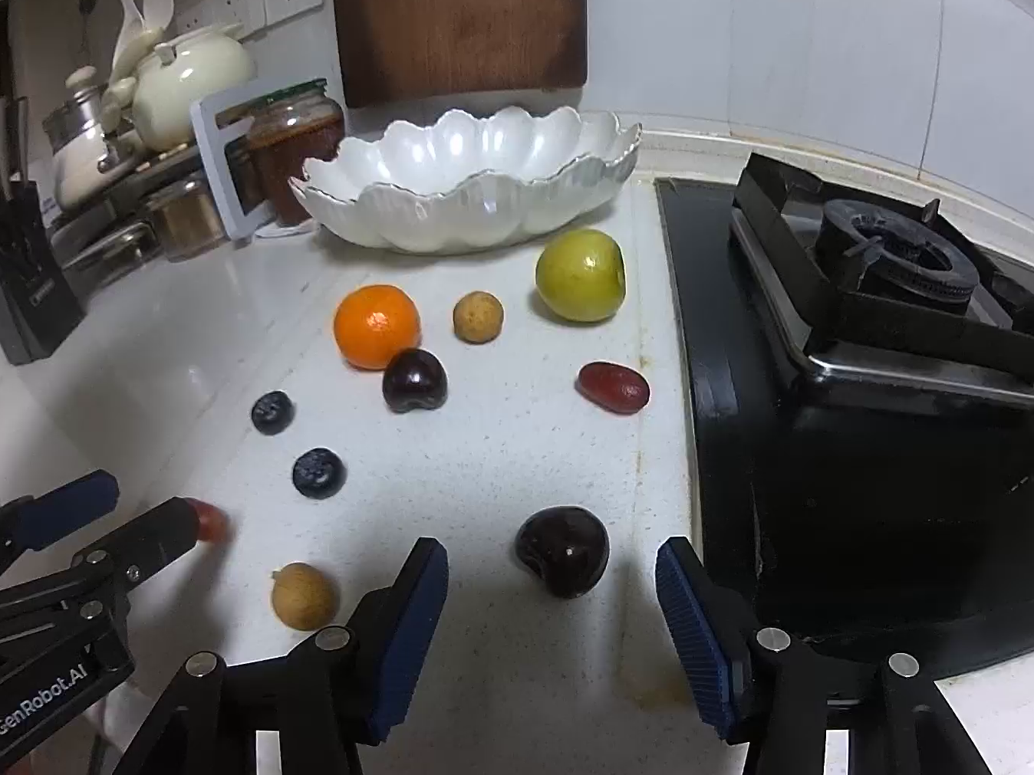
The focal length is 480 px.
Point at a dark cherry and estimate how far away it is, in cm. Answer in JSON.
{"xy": [562, 551], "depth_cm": 13.7}
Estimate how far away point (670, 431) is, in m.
0.193
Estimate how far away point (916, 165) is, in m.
0.378
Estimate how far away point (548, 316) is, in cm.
25.5
